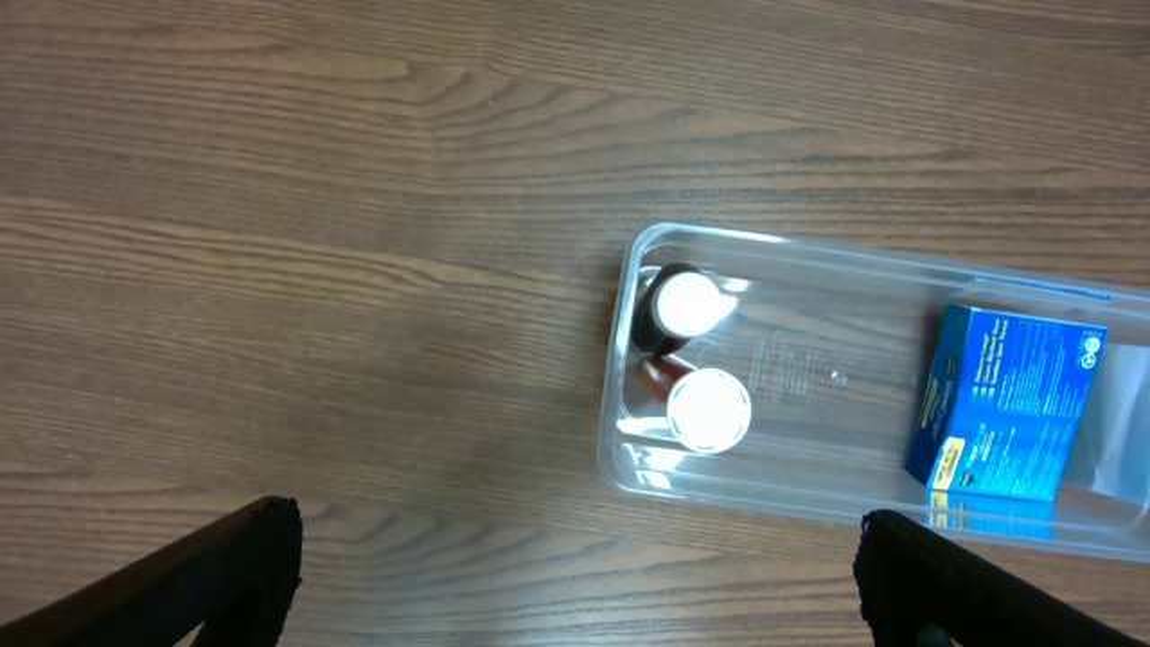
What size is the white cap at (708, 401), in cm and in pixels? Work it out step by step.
Actual span ≈ 3.4 cm
Edges: (708, 369), (708, 452)
Span in the image = 452 − 369 = 83 px
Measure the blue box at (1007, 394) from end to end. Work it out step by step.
Actual span ≈ 10.9 cm
Edges: (982, 493), (1028, 317)
Span in the image = √((1028 − 982)² + (493 − 317)²) = 182 px
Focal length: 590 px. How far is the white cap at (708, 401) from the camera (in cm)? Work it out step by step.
Depth = focal length × actual span / span in the image = 590 × 3.4 / 83 = 24.2 cm
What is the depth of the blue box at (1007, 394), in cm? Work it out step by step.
Depth = focal length × actual span / span in the image = 590 × 10.9 / 182 = 35.3 cm
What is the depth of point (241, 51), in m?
0.363
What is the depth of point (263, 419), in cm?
36.4
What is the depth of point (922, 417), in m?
0.374
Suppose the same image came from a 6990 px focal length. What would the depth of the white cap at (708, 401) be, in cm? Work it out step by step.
Depth = focal length × actual span / span in the image = 6990 × 3.4 / 83 = 286.3 cm
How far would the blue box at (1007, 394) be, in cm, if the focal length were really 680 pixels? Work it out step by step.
Depth = focal length × actual span / span in the image = 680 × 10.9 / 182 = 40.7 cm
